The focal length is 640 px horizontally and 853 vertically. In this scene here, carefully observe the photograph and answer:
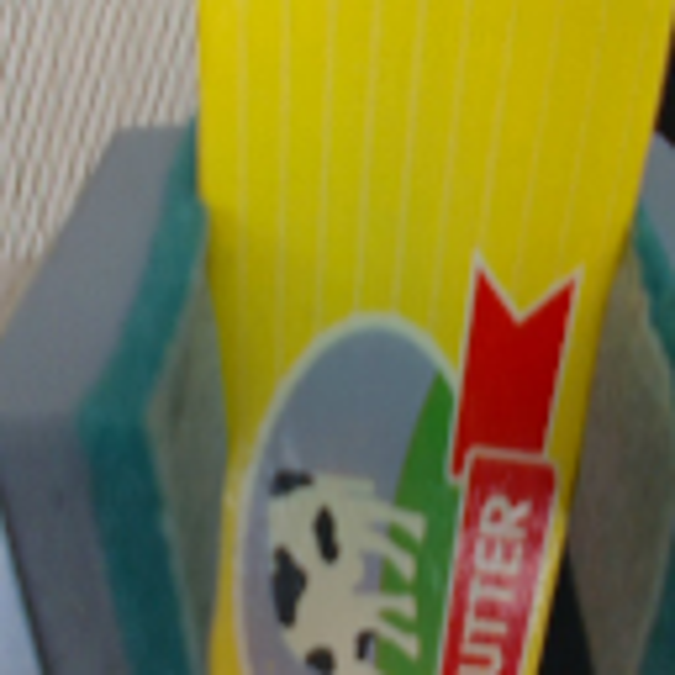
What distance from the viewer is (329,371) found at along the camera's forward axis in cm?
6.6

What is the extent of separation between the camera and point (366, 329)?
0.212 ft

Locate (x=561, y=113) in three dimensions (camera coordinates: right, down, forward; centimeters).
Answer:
(2.0, -1.6, 5.8)

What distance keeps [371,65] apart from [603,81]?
2.1 cm

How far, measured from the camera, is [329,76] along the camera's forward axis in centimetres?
5.7

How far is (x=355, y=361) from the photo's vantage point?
66 millimetres

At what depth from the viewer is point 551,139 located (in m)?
0.06

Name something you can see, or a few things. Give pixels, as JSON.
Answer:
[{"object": "flat yellow packet", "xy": [398, 239]}]

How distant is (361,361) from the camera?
0.215 feet

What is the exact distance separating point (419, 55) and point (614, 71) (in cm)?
1.7

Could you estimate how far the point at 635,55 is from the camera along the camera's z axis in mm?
57

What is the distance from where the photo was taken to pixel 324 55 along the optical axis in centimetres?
5.7

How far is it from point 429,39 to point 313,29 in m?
0.01

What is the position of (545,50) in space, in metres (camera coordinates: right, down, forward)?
(0.018, -0.019, 0.057)
